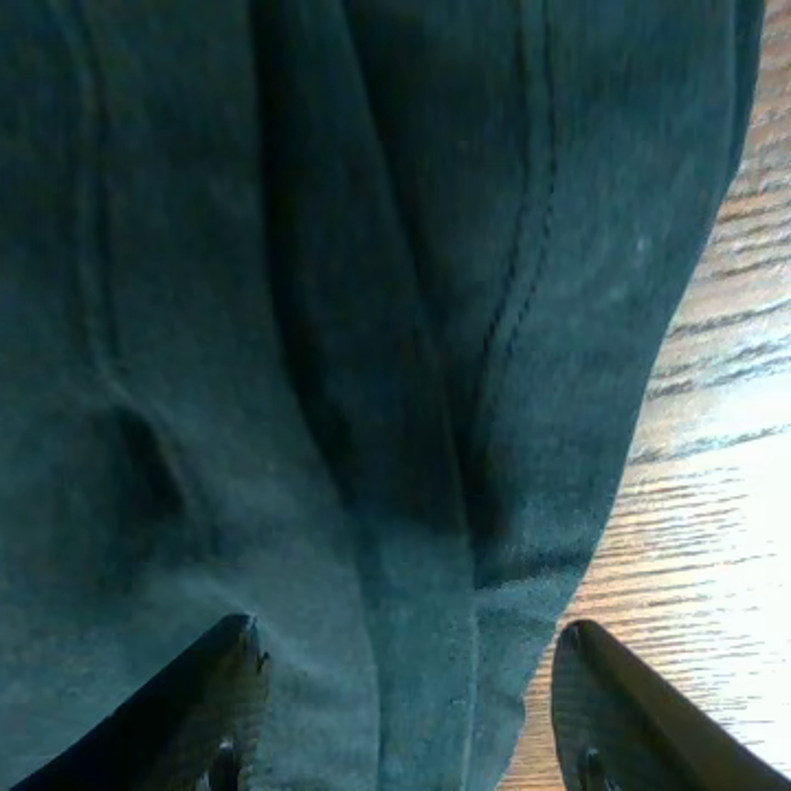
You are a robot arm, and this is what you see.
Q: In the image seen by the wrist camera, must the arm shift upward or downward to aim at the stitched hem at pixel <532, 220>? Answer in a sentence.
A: For the fingers to point right at the stitched hem at pixel <532, 220>, the wrist-cam view says move up.
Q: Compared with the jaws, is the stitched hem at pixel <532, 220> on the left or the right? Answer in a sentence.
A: To center on the stitched hem at pixel <532, 220>, the arm must translate right.
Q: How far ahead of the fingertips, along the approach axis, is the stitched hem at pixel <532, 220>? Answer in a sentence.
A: Moving straight along its axis, the tool tip reaches the level of the stitched hem at pixel <532, 220> after 0.6 inches.
